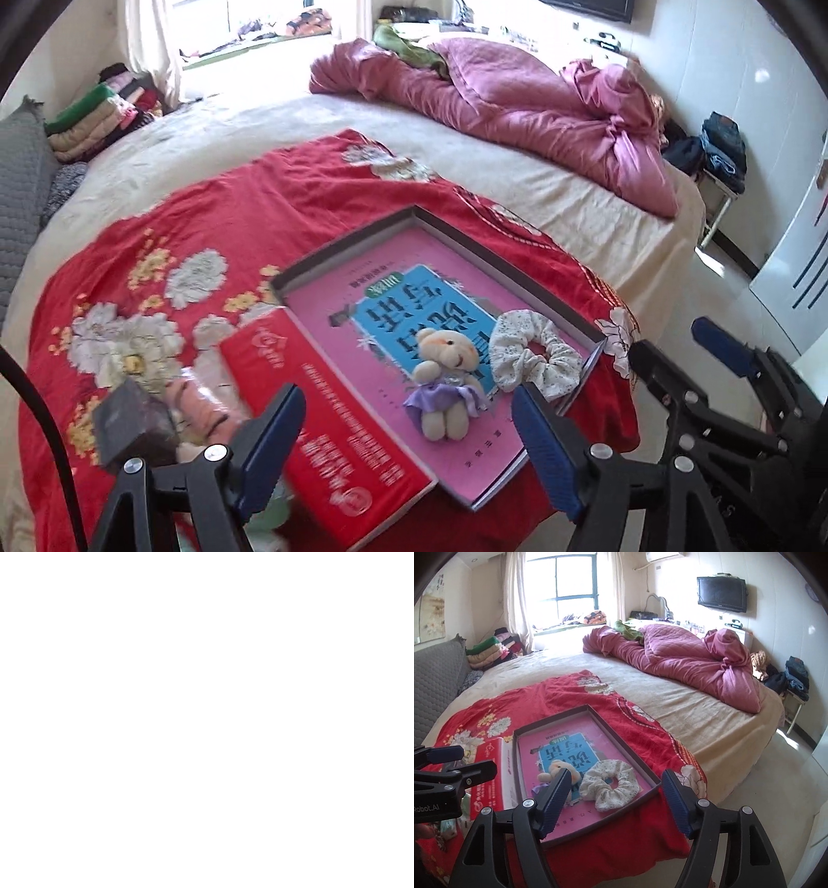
Q1. Checking: how far is the spot at pixel <695, 808> from the scrunchie seen at <610, 785>?
A1. About 210 millimeters

Q2. What's the range from the camera to the spot at pixel <550, 720>?
A2. About 405 millimeters

Q3. What's the distance to the spot at pixel <517, 636> from the camera position?
A3. About 1894 millimeters

Q4. is the spot at pixel <556, 650> further away than 900 millimeters from cam
A4. Yes

